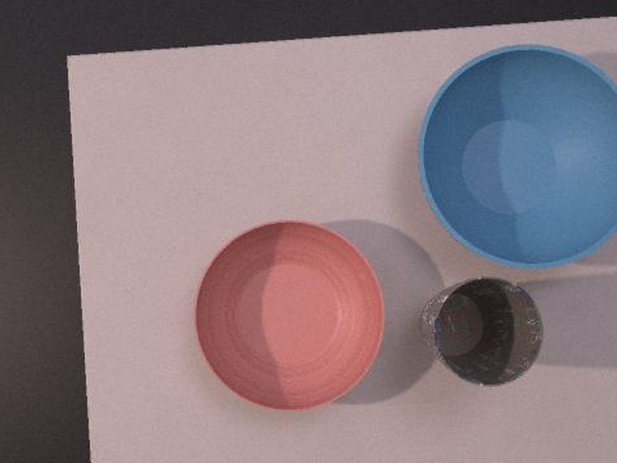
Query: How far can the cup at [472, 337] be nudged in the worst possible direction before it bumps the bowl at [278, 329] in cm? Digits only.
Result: 3.4
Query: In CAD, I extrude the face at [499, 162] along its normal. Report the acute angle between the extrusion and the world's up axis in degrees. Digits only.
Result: 0
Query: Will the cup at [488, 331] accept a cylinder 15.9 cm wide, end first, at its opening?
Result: No
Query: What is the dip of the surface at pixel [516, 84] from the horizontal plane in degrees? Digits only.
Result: 47
